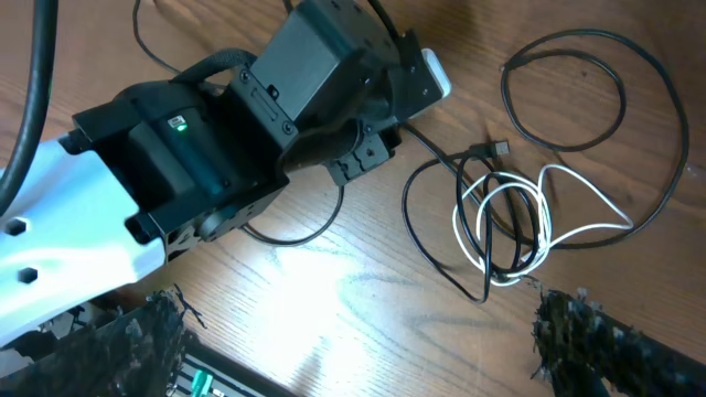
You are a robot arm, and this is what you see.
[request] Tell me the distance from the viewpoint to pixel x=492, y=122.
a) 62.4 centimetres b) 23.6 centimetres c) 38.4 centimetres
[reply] c
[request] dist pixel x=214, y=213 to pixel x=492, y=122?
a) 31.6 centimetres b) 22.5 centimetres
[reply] a
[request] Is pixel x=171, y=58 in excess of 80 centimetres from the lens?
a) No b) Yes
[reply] a
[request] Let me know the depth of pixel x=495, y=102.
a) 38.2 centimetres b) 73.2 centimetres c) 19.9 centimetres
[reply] a
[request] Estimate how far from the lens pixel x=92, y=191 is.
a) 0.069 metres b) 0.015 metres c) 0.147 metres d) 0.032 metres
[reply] c
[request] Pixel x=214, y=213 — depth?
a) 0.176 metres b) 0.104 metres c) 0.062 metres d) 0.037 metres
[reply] a
